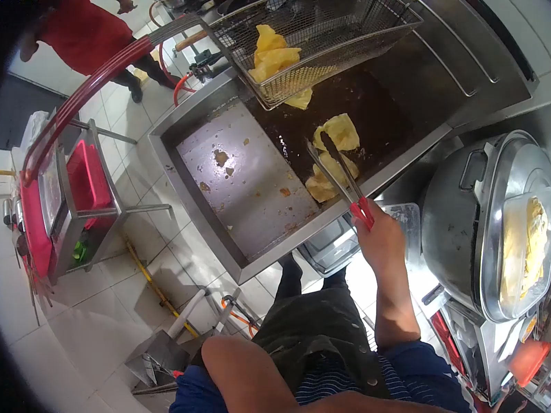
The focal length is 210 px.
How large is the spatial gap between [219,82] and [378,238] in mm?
435

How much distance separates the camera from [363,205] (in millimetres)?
352

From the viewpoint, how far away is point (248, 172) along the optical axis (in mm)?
474

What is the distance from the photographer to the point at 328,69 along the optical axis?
33.5cm

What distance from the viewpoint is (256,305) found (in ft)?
4.521

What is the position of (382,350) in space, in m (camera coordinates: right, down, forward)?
(0.182, 0.259, 0.276)

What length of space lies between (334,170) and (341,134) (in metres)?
0.103

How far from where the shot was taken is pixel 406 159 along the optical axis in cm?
36.9

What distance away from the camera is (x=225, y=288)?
4.538 feet

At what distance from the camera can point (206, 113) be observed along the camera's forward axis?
0.457m

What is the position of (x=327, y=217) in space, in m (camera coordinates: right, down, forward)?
(0.096, 0.021, 0.382)

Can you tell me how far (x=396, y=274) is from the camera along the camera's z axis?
0.840 ft

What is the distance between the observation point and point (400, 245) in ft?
0.873

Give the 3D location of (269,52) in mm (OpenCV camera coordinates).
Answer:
(-18, -250, 277)
